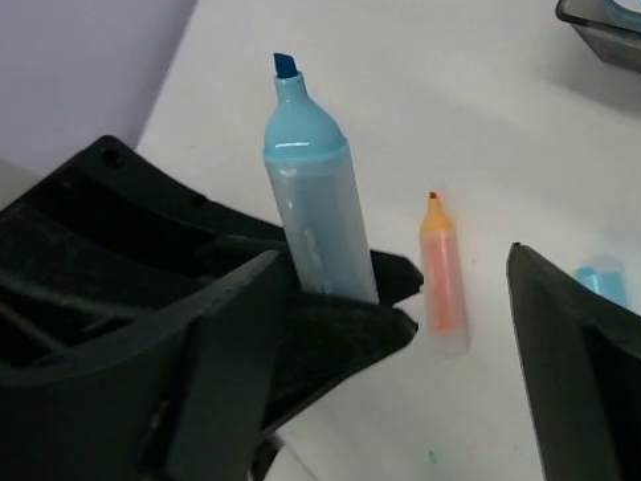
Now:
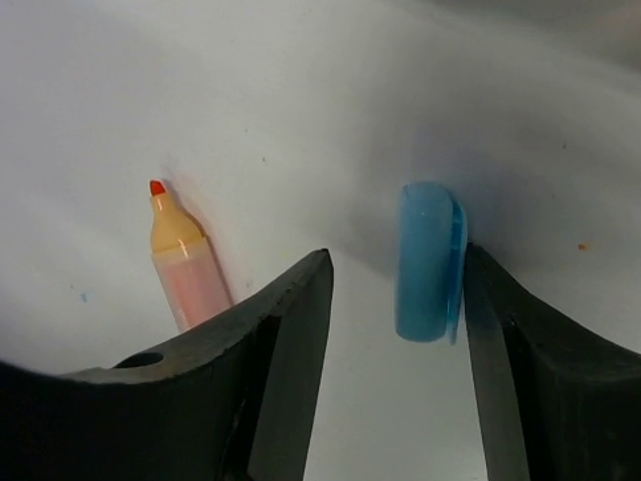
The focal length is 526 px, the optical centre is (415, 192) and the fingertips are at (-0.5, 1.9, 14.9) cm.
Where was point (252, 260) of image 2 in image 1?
[479, 248]
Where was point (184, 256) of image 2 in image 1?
[441, 235]
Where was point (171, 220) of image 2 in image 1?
[437, 214]
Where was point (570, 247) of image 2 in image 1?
out of view
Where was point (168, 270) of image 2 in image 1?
[429, 243]
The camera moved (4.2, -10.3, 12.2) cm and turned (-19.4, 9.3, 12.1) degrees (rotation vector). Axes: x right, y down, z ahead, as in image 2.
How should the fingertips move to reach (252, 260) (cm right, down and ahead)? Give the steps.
Match in image 1: (479, 248)
Lens distortion: small
Corrected for the turn = (479, 248) rotated by (19.4, -9.3, -12.1) degrees = (385, 63)
Shift in y = 63 - 260 = -197 px
Pixels from centre = 63 - 192 = -129 px
Depth = (focal length · move down - pixels from centre · move ahead) / shift = (526 · (-10.3) - (-129) · 12.2) / (-197) = (-5417.8 - (-1573.8)) / (-197) = -3844 / (-197) = 19.5 cm
Right of the camera = (x - centre x) · depth / focal length = (252 - 415) · 19.5 / 526 = -6.0 cm
Down from the camera = (y - centre y) · depth / focal length = (260 - 192) · 19.5 / 526 = 2.5 cm
From the fingertips = (right, down, depth) - fingertips = (-6.0, 2.5, 19.5) - (-0.5, 1.9, 14.9) = (-5.5, 0.6, 4.6) cm
Between the fingers? no
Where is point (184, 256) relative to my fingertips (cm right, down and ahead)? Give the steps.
Match in image 1: (441, 235)
Lens distortion: small
Corrected for the turn = (441, 235) rotated by (19.4, -9.3, -12.1) degrees = (344, 57)
Shift in y = 57 - 256 = -199 px
Pixels from centre = 57 - 192 = -135 px
Depth = (focal length · move down - pixels from centre · move ahead) / shift = (526 · (-10.3) - (-135) · 12.2) / (-199) = (-5417.8 - (-1647)) / (-199) = -3770.8 / (-199) = 18.9 cm
Right of the camera = (x - centre x) · depth / focal length = (184 - 415) · 18.9 / 526 = -8.3 cm
Down from the camera = (y - centre y) · depth / focal length = (256 - 192) · 18.9 / 526 = 2.3 cm
From the fingertips = (right, down, depth) - fingertips = (-8.3, 2.3, 18.9) - (-0.5, 1.9, 14.9) = (-7.8, 0.4, 4.0) cm
Between the fingers? no
